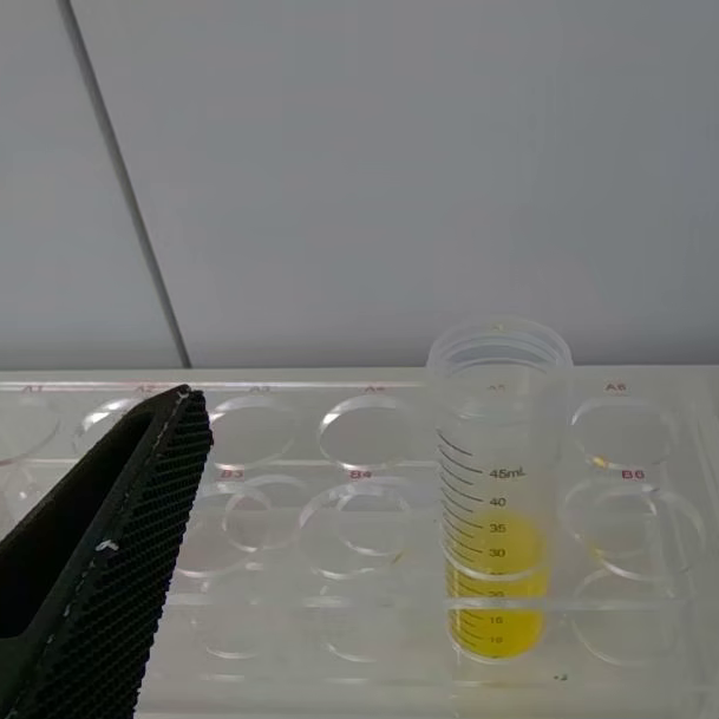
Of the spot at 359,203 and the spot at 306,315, the spot at 306,315 is lower.
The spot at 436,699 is zero centimetres above the work surface.
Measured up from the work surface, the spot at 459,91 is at twelve centimetres.
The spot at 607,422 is seven centimetres above the work surface.
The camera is twenty-two centimetres above the work surface.
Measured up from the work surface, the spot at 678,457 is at seven centimetres.
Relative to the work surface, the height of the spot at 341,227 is seven centimetres.
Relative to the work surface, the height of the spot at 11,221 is seven centimetres.
